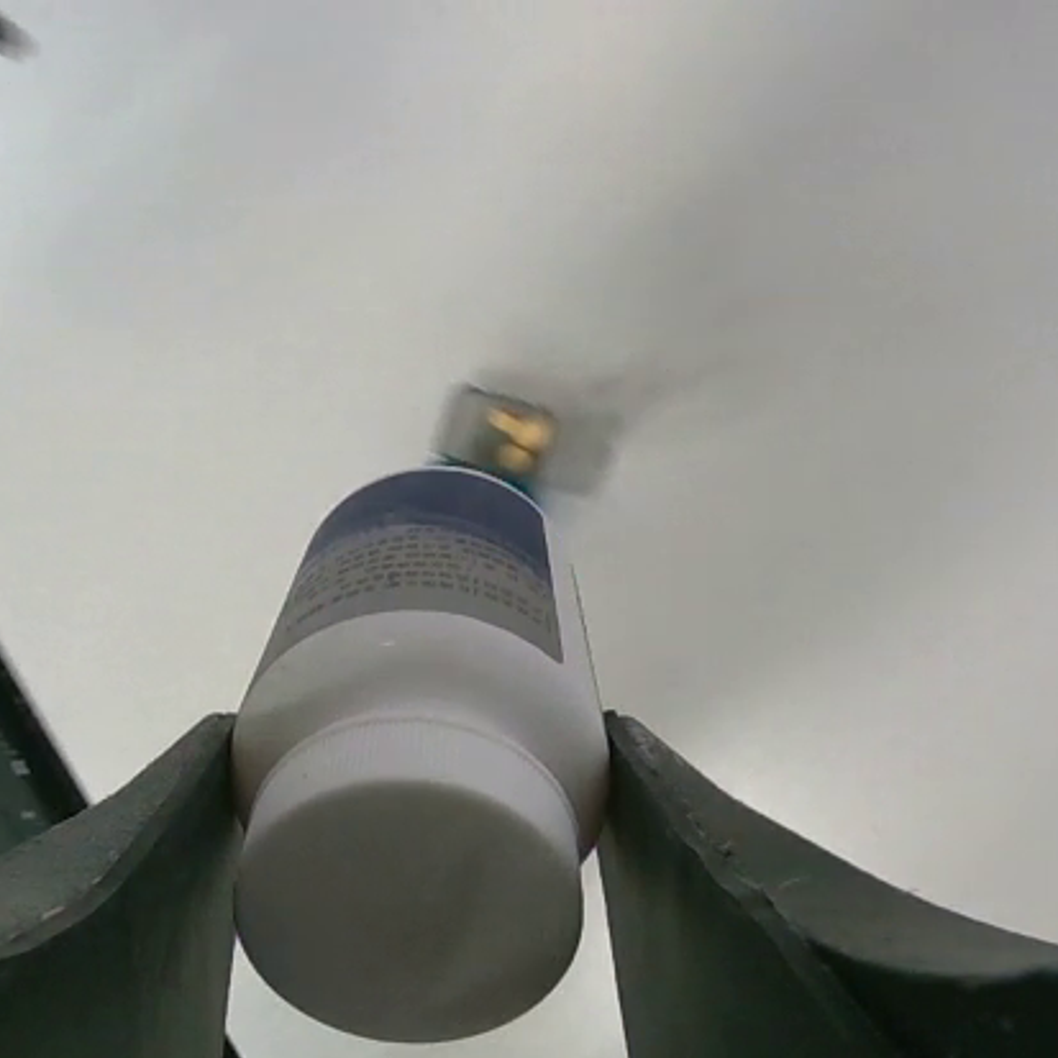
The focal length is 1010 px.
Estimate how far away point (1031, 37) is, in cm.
33.1
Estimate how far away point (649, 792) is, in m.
0.11
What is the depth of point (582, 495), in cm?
37.4
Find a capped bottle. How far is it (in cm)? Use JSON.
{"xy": [418, 767], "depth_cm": 10.1}
